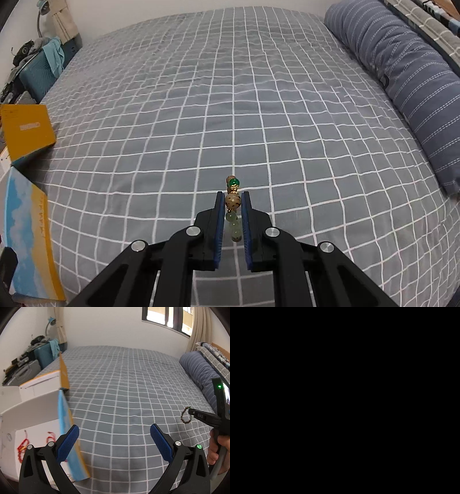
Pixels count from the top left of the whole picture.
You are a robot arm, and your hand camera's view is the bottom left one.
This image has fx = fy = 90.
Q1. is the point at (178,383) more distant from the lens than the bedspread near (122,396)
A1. yes

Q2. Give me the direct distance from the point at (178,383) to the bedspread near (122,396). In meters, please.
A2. 0.468

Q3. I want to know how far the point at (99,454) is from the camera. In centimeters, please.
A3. 20.4

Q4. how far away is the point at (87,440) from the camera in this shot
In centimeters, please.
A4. 23.0

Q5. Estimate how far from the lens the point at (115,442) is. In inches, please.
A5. 9.2

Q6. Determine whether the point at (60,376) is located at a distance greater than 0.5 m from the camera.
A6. no

